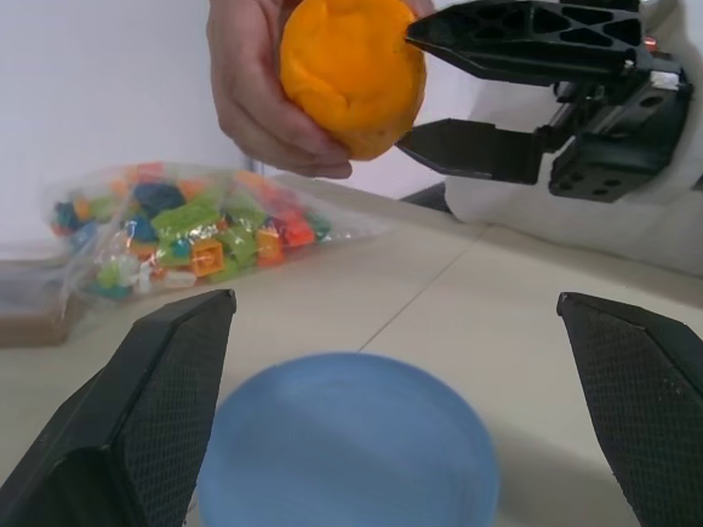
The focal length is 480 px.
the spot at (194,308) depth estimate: 8.6 cm.
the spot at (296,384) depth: 37.4 cm.
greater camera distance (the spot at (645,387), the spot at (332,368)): The spot at (332,368).
